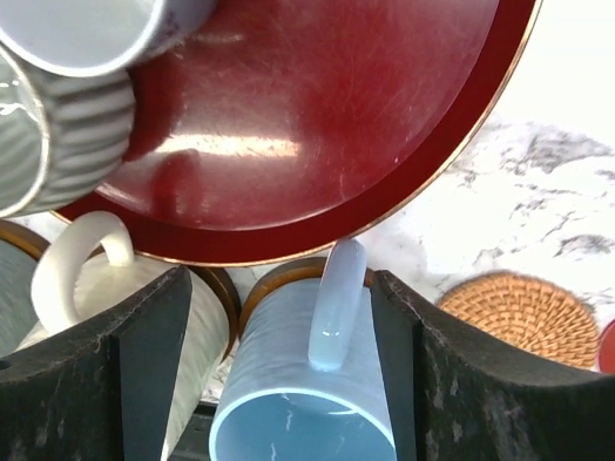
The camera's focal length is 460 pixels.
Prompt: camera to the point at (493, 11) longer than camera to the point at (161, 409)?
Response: Yes

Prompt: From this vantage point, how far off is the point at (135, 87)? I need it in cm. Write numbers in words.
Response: Twenty-four centimetres

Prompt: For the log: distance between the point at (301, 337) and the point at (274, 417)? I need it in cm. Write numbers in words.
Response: Seven centimetres

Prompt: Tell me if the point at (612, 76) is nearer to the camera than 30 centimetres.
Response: Yes

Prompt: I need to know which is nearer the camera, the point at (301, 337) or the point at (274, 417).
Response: The point at (301, 337)

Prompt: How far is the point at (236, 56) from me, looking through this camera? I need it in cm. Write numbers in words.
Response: Twenty-two centimetres

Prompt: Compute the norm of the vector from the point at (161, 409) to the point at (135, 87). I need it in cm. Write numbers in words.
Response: Eighteen centimetres

